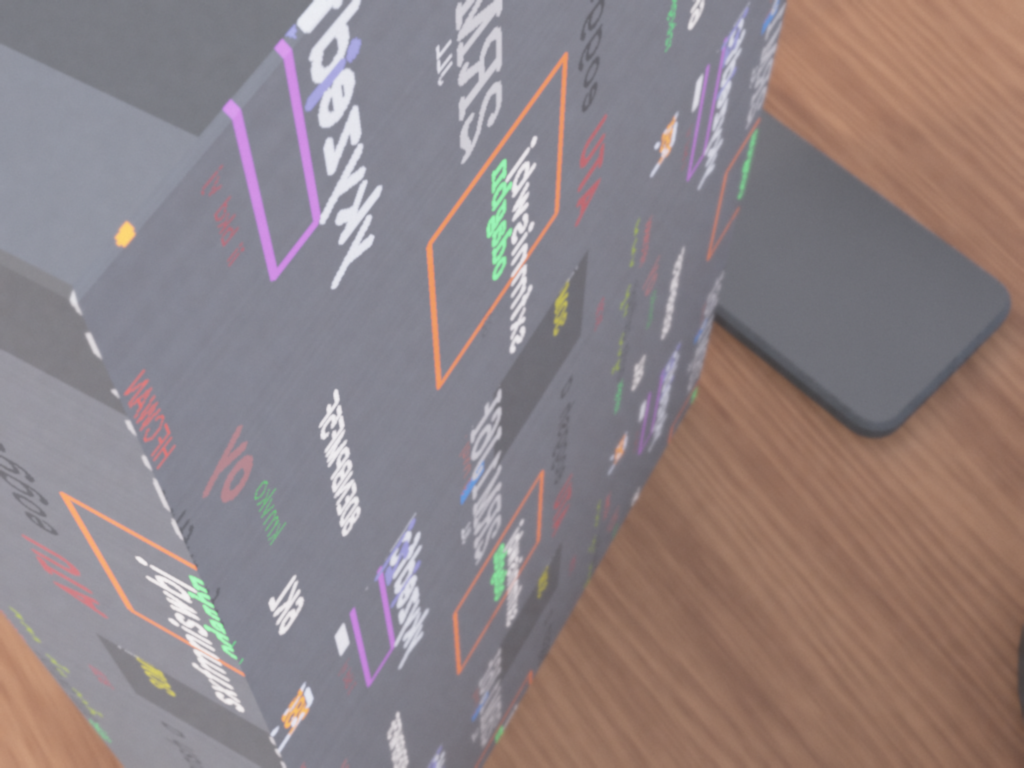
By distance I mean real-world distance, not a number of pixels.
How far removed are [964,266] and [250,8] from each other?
1.233ft

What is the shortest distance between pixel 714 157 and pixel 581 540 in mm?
110

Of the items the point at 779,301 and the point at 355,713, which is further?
the point at 779,301

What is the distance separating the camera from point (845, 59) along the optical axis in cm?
51.6

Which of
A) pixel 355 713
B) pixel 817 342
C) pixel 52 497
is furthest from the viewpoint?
pixel 817 342

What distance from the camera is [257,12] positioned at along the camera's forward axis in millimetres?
124

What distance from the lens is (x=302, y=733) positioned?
0.718 feet

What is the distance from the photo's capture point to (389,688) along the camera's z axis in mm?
256

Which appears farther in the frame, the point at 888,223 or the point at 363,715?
the point at 888,223

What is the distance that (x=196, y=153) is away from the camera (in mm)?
117

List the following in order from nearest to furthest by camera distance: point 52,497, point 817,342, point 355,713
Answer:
point 52,497, point 355,713, point 817,342

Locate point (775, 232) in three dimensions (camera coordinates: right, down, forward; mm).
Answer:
(83, -48, 469)

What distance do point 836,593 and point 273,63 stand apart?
0.327 metres

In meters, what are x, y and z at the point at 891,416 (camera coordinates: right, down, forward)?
(0.111, 0.010, 0.436)

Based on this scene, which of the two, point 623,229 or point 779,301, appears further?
point 779,301

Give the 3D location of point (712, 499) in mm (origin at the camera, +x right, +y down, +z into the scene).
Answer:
(58, 33, 432)

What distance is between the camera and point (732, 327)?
0.454 m

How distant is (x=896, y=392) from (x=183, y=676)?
0.943 ft

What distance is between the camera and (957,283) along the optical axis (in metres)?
0.460

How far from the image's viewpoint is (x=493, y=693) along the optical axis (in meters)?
0.356

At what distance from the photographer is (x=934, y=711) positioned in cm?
40.1

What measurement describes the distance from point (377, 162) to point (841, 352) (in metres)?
0.318

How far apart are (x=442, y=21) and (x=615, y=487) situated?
24.7 cm
